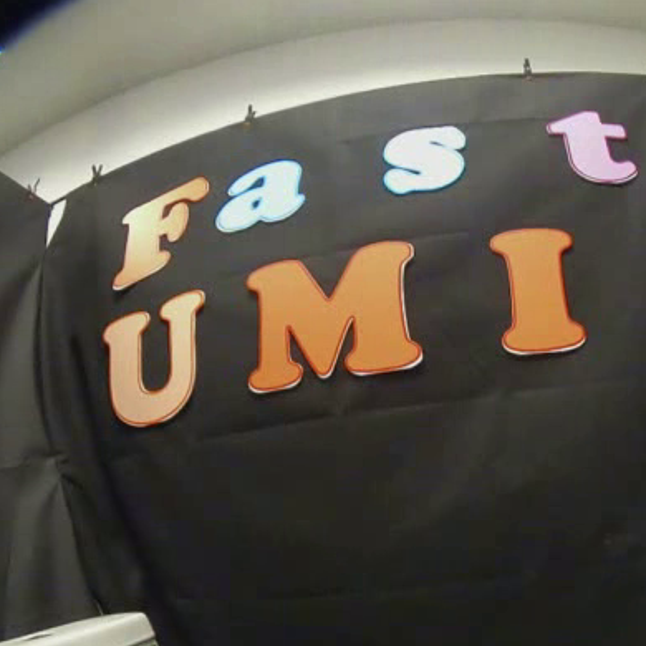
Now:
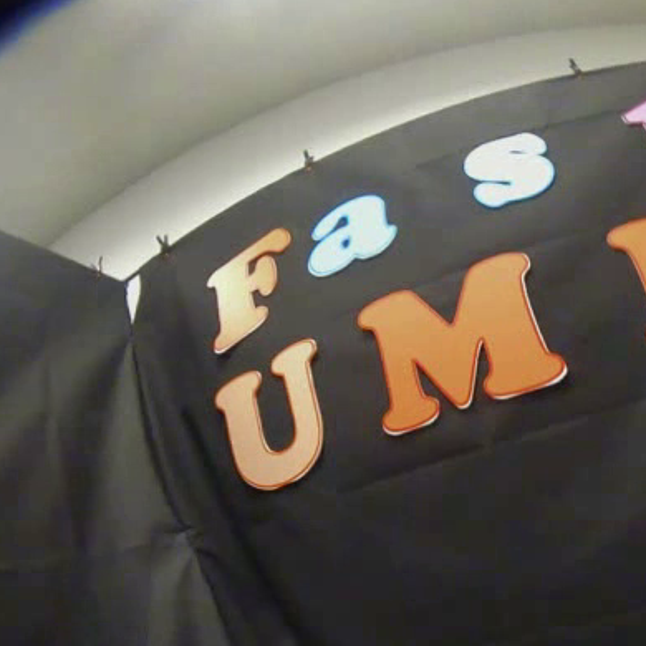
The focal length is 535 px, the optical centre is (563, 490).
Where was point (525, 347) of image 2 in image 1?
[390, 330]
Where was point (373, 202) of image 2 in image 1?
[291, 169]
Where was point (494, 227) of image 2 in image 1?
[393, 213]
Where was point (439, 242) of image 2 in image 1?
[340, 218]
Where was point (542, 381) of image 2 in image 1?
[397, 365]
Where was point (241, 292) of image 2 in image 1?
[150, 234]
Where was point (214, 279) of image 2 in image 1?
[130, 216]
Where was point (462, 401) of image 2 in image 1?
[324, 372]
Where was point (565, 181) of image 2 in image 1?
[471, 179]
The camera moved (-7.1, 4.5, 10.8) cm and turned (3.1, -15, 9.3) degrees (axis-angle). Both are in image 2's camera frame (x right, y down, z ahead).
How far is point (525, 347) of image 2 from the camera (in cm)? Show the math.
In image 1: (390, 330)
Lens distortion: too large to triangulate
Depth by eye ≈ 111.2 cm
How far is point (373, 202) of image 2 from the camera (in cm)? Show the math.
In image 1: (291, 169)
Lens distortion: too large to triangulate
Depth by eye ≈ 114.4 cm
